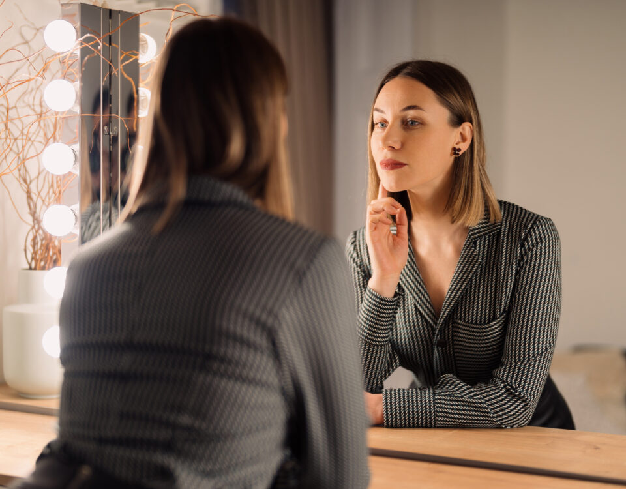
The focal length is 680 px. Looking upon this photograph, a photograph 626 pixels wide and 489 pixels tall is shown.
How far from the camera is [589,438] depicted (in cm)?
104

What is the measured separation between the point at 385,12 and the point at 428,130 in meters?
1.41

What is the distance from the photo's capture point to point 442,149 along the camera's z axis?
124 cm

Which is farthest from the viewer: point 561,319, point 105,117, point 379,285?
point 561,319

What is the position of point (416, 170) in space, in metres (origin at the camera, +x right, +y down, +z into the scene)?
(0.19, -0.13, 1.22)

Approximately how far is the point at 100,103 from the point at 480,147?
0.78 metres

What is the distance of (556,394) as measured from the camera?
138cm

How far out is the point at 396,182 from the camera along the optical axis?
1.23 meters

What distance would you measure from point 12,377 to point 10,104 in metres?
0.57

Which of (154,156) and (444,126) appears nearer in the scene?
(154,156)

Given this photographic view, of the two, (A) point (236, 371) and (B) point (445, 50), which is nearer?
(A) point (236, 371)

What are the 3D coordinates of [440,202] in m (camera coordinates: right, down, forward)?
(0.24, -0.08, 1.29)

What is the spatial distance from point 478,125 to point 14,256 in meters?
1.01

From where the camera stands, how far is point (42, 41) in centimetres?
147

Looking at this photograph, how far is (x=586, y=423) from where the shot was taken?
207cm

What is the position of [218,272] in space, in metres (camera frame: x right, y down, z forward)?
(-0.08, 0.02, 0.55)

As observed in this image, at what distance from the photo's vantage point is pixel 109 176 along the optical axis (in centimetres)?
142

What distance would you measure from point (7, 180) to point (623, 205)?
5.99 feet

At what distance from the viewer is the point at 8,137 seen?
4.73ft

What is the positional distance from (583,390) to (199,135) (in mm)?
1852

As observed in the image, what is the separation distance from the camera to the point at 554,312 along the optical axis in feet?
3.69

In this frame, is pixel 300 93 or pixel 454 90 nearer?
pixel 454 90

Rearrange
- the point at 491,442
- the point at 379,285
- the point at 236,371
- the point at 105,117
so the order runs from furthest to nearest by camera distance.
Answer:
the point at 105,117 → the point at 379,285 → the point at 491,442 → the point at 236,371
